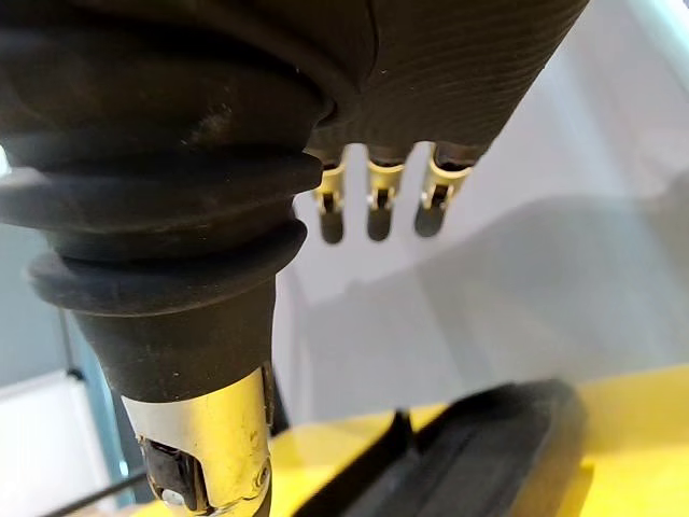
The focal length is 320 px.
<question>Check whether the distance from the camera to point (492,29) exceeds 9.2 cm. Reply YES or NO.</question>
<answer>NO</answer>
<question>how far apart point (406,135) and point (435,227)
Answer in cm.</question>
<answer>Around 9.7 cm.</answer>
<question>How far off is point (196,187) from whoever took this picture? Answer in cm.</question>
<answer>Looks like 4.8 cm.</answer>
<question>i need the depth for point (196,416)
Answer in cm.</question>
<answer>Its depth is about 7.5 cm.</answer>
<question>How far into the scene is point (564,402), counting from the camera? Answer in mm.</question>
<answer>Looks like 272 mm.</answer>
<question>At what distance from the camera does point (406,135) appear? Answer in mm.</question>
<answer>The camera is 92 mm from point (406,135).</answer>
